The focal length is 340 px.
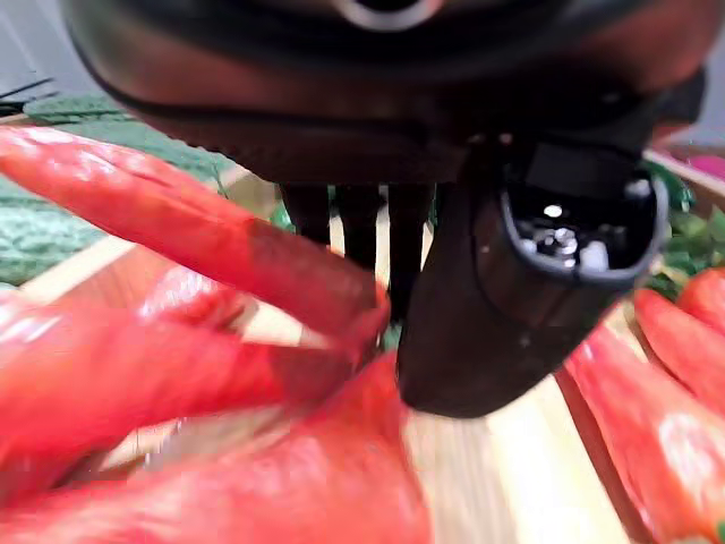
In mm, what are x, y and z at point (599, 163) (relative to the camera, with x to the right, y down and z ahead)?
(33, -18, 52)

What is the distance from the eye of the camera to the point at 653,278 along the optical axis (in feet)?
0.671

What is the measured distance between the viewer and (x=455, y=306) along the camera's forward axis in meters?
0.061

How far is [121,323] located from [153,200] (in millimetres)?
31

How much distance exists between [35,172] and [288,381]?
0.262ft

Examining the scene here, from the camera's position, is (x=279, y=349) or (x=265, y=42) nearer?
(x=265, y=42)

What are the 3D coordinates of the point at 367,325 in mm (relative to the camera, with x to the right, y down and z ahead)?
(-4, 13, 115)

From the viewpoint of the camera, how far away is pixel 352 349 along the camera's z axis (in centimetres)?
11.7

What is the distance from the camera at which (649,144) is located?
0.052 metres

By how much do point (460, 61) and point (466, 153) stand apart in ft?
0.060

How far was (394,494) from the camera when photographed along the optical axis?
3.39 inches

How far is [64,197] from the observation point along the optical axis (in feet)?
0.257

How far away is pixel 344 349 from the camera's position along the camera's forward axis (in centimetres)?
11.6

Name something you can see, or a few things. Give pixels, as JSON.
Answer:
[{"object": "carrot", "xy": [193, 232]}]

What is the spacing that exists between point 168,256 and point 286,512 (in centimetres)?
7.1

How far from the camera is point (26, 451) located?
0.078 m

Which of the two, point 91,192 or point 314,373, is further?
point 314,373

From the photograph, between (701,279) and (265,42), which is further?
(701,279)
